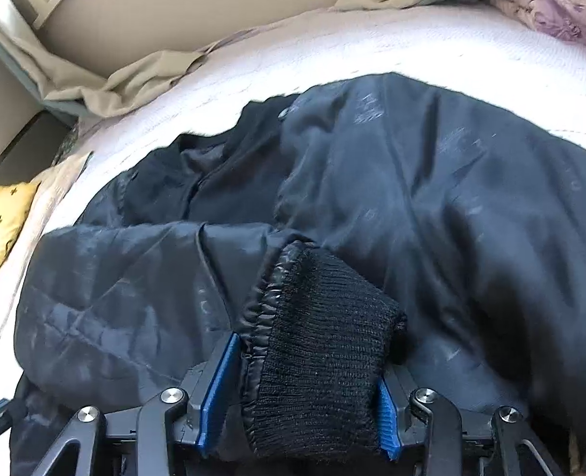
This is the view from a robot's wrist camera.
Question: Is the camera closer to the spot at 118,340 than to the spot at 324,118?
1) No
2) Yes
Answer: 2)

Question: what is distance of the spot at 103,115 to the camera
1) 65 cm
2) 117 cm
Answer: 1)

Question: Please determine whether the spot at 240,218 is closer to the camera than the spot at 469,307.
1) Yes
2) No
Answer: 2)

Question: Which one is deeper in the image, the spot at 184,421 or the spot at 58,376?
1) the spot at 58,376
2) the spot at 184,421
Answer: 1)

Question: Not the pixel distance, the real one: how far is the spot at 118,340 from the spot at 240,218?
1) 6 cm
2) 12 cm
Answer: 2)

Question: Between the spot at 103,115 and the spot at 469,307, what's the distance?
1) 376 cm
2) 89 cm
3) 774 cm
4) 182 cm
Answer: 2)

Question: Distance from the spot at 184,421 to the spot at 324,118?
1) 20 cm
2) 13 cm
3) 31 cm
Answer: 1)

